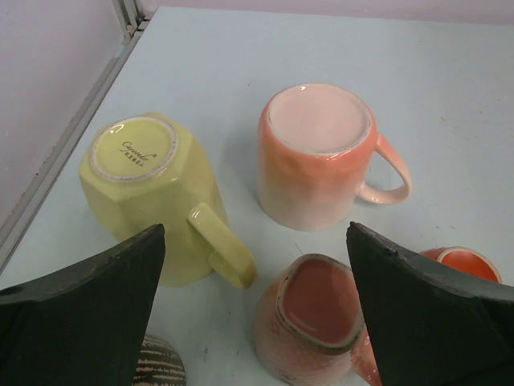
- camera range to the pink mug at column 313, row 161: 19.7 centimetres
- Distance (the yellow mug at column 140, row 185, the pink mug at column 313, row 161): 10.3 centimetres
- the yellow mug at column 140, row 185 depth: 15.6 centimetres
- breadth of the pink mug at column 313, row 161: 8.9 centimetres
